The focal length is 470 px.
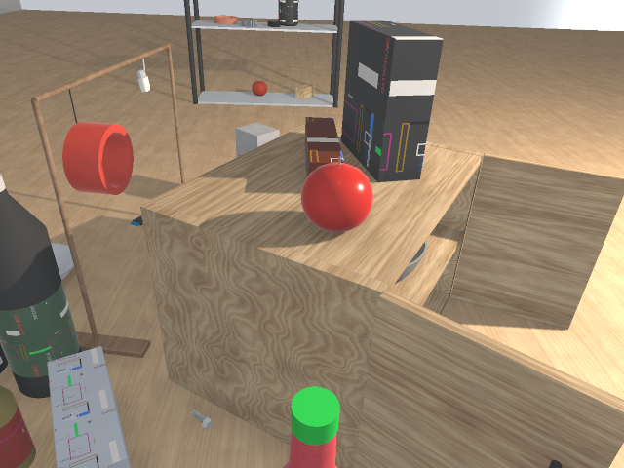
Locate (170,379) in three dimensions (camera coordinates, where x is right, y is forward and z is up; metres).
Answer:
(-0.206, 0.685, -0.212)

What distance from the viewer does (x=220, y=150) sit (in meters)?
1.49

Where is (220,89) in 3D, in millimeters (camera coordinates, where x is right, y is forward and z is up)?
(-416, 2153, 661)

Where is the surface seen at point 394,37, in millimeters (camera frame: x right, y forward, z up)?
(95, 543, 226)

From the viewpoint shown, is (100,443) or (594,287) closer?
(100,443)

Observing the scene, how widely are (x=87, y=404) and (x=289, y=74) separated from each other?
7.229 ft

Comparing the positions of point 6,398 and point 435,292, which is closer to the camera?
point 6,398

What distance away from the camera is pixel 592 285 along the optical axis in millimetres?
932

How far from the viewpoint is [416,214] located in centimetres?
55.2

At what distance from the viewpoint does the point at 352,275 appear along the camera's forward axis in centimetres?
44.1

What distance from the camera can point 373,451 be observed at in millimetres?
507

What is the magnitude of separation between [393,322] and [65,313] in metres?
0.46

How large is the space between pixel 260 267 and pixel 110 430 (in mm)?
235

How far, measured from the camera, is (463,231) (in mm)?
795

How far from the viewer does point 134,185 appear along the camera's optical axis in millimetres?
1243

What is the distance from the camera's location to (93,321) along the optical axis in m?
0.71

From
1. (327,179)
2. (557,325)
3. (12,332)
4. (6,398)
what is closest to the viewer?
(327,179)

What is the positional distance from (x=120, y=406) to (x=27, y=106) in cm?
160.1

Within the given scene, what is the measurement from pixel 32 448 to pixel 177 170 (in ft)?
2.92

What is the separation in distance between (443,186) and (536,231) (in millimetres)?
235

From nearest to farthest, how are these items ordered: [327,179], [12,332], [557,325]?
[327,179] → [12,332] → [557,325]

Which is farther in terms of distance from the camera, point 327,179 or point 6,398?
point 6,398

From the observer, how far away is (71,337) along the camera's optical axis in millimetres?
650
